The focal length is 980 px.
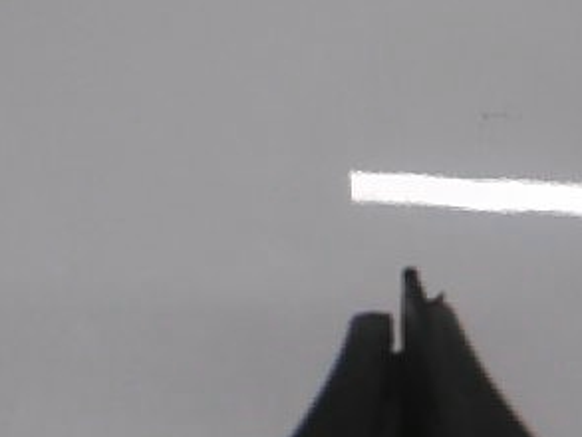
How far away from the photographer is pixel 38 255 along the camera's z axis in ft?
1.146

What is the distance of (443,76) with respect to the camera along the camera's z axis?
334 mm

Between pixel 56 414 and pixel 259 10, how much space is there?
6.00 inches

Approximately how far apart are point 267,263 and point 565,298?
0.332 feet

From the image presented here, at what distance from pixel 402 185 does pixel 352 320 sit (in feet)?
0.163

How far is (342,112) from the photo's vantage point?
338mm

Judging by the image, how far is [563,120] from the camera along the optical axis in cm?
32.8

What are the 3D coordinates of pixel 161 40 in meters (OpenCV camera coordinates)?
(-0.046, -0.063, 0.347)

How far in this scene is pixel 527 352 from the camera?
32.5 centimetres

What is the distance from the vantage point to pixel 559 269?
325 millimetres

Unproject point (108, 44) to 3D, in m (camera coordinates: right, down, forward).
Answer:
(-0.064, -0.062, 0.350)

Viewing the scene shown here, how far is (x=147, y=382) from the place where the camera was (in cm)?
34.2

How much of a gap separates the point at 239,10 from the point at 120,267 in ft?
0.320

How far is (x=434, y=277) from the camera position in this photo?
330 millimetres

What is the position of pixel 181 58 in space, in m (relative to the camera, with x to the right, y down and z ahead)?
(-0.038, -0.056, 0.346)

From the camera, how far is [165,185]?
1.130ft
